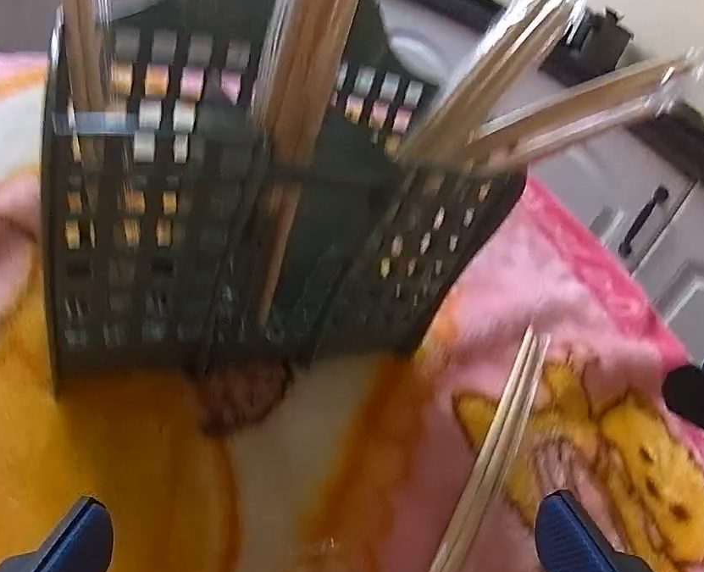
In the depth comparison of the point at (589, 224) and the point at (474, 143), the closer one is the point at (474, 143).
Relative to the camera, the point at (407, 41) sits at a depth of 98.7 centimetres.
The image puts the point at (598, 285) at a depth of 45.6 centimetres.
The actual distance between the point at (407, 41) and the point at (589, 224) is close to 52.5 centimetres.
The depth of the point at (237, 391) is 20.2 centimetres.
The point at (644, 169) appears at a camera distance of 67.8 centimetres.
